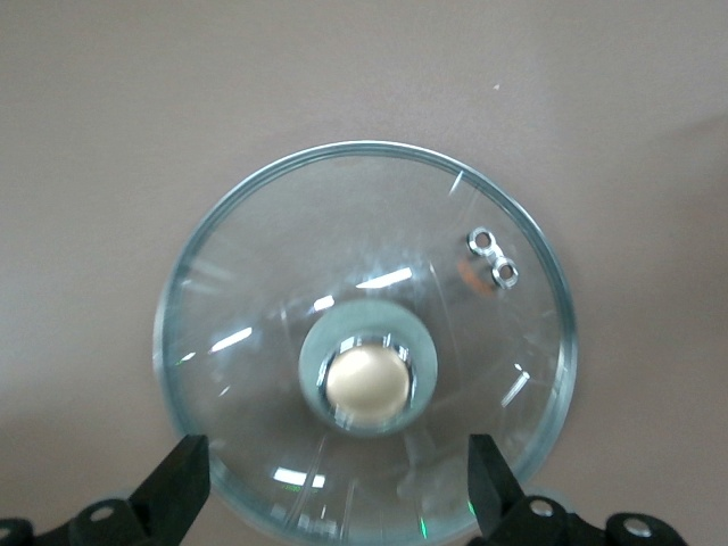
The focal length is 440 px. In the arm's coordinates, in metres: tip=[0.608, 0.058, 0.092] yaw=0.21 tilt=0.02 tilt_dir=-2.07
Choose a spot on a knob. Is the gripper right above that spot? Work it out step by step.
Knob: pixel (366, 381)
Spot straight below the gripper: (346, 402)
Gap right in the picture ≈ 0.009 m
Gap up in the picture ≈ 0.010 m
Picture right, in the arm's axes = (cos(yaw), sin(yaw)) = (cos(0.21), sin(0.21)) = (0.978, 0.208)
Picture up, in the arm's axes = (-sin(yaw), cos(yaw)) = (-0.208, 0.978)
Move = gap right * picture right + gap up * picture up = 0.009 * (0.978, 0.208) + 0.010 * (-0.208, 0.978) = (0.007, 0.012) m
Goal = tip + move = (0.608, 0.058) + (0.007, 0.012) = (0.615, 0.070) m
Distance to move = sqrt(0.007^2 + 0.012^2) = 0.014 m
Lined up (within 0.02 m)? 0.014 < 0.02, so yes
